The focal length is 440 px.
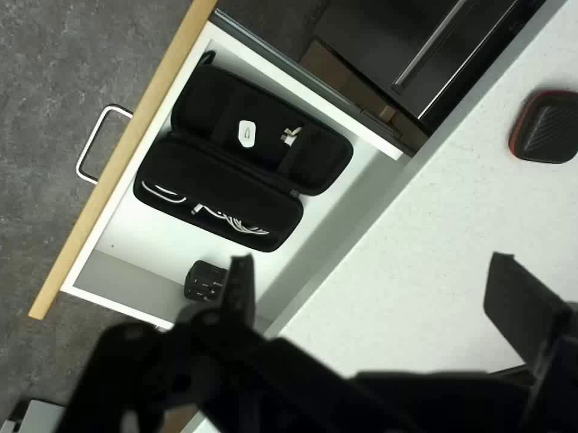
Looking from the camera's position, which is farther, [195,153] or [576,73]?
[195,153]

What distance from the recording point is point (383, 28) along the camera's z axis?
71.8cm

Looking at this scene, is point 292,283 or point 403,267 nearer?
point 403,267

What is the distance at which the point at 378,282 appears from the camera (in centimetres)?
54.4

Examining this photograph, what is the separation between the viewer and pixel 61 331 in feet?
5.252

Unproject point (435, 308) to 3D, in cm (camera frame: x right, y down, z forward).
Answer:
(19.1, 12.1, 58.1)

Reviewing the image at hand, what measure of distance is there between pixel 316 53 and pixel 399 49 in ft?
1.658

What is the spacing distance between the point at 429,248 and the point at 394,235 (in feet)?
0.167

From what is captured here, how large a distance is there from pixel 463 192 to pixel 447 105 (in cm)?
10.0

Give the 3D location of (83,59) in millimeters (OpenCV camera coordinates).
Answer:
(-547, -419, 1176)

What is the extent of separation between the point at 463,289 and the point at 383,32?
0.423 m

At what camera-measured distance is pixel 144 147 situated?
48.0 centimetres

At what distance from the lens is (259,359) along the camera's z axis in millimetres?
93

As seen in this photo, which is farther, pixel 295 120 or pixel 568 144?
pixel 295 120

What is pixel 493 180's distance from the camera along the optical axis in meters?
0.488

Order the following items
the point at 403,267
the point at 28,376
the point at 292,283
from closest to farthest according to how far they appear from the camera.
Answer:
the point at 403,267 < the point at 292,283 < the point at 28,376

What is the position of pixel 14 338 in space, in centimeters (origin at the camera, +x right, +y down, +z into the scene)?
(-98.9, 43.9, 158.1)

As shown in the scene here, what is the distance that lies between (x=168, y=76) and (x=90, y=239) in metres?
0.218

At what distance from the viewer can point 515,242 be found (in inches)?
21.15

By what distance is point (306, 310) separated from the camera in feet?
1.819

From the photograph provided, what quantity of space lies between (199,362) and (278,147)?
1.660 ft

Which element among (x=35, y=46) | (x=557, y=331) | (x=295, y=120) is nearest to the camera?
(x=557, y=331)

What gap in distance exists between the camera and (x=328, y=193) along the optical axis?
0.637m
